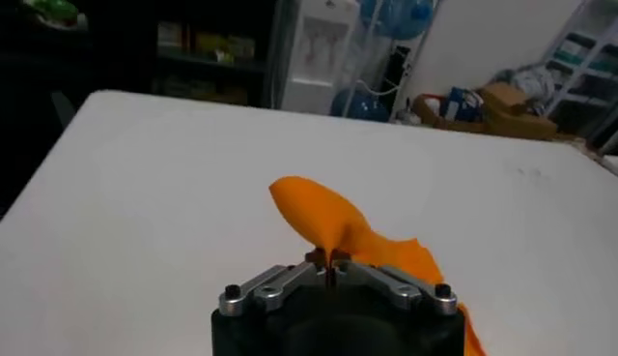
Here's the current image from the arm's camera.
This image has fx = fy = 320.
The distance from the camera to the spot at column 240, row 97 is 1988 millimeters.
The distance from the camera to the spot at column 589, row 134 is 2492 millimeters.
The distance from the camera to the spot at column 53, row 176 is 376 millimeters.
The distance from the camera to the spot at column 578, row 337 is 377 millimeters.
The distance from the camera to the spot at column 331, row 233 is 251 millimeters.
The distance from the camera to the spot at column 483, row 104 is 2317 millimeters.
